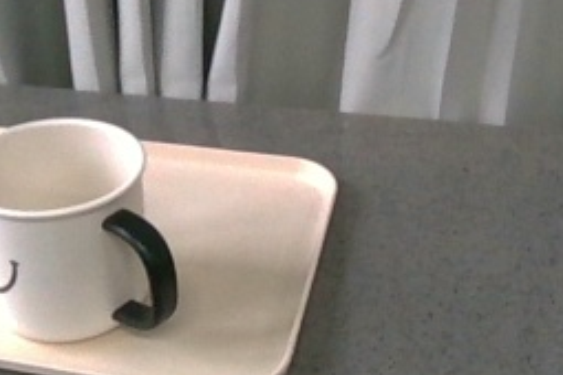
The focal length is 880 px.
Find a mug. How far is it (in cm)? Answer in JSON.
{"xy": [71, 252], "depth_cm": 41.6}
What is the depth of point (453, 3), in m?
0.607
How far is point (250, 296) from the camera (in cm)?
49.2
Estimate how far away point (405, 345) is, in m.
0.460
